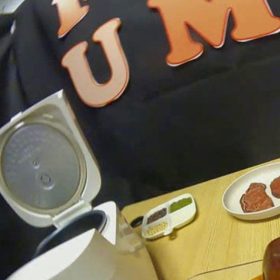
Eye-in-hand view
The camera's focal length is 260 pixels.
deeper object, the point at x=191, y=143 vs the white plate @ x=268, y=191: The point at x=191, y=143.
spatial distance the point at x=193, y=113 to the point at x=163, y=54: 23.1 cm.
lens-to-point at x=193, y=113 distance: 74.3 cm.
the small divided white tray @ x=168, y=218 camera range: 59.4 cm.
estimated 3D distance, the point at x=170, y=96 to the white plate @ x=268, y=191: 44.7 cm.
